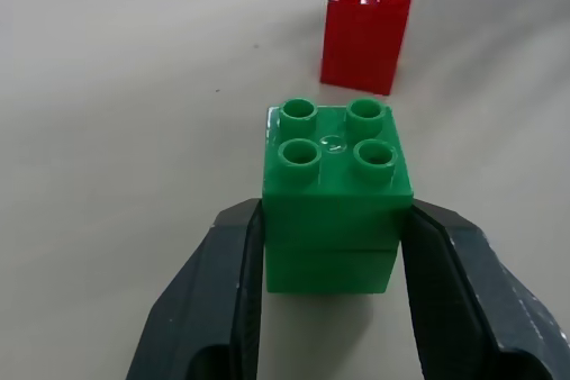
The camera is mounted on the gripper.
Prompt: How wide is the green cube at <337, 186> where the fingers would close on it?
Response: Approx. 3.1 cm.

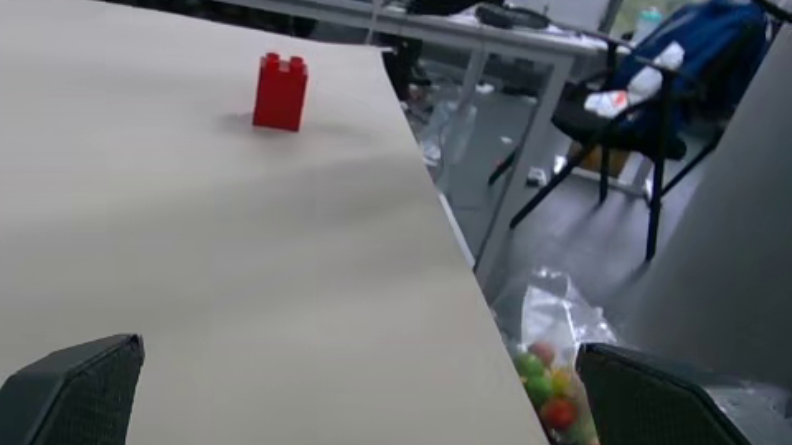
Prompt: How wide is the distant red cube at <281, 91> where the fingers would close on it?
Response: Approx. 2.8 cm.

